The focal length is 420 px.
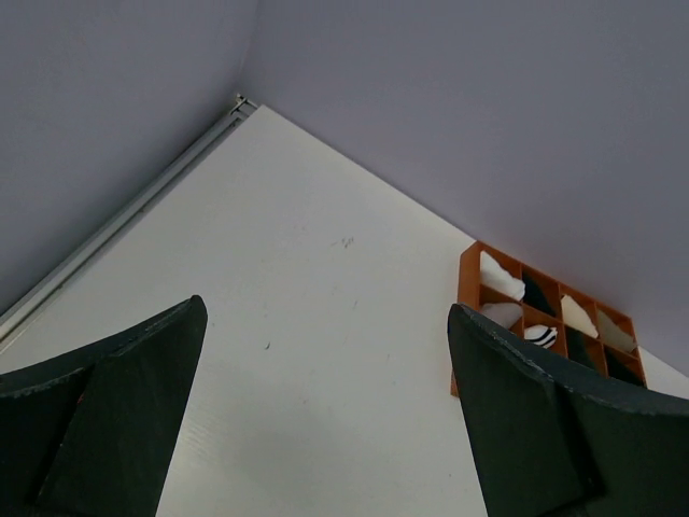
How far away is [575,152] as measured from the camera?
0.600m

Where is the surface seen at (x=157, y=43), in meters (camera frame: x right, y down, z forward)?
(-0.199, -0.234, 0.449)

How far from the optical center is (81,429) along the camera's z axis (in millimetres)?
80

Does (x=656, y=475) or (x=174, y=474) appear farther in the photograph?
(x=174, y=474)

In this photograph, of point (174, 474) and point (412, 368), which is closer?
point (174, 474)

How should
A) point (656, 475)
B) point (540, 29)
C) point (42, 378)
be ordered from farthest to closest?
point (540, 29)
point (42, 378)
point (656, 475)

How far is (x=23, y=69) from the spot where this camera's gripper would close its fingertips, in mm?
332

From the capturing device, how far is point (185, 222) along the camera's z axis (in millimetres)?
557

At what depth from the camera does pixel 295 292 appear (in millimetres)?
569

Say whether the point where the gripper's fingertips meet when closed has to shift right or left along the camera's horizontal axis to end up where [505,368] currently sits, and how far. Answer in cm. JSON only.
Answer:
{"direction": "right", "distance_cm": 4.4}

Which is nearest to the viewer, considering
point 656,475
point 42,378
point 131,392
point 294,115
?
point 656,475

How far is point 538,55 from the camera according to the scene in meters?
0.529

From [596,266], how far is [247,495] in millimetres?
658

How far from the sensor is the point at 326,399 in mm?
510

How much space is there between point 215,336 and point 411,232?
1.229ft

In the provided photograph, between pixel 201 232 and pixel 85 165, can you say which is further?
pixel 201 232

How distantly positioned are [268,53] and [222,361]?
48.2 cm

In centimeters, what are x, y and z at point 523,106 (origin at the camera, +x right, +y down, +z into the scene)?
(25.1, -21.5, 58.0)

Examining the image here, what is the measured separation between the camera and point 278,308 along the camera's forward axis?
54.7 centimetres

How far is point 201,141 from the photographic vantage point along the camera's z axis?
652mm

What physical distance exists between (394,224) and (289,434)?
381 millimetres

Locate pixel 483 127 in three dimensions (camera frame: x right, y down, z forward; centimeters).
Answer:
(21.0, -19.9, 62.4)

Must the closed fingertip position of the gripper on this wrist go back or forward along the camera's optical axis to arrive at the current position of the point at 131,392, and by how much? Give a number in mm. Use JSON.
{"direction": "back", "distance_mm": 51}

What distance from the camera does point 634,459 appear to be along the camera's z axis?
5.5cm

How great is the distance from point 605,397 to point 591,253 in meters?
0.746

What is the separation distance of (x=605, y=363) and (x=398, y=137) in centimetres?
50.2

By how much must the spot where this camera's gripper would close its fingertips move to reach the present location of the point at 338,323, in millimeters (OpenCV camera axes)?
(0, 67, 421)
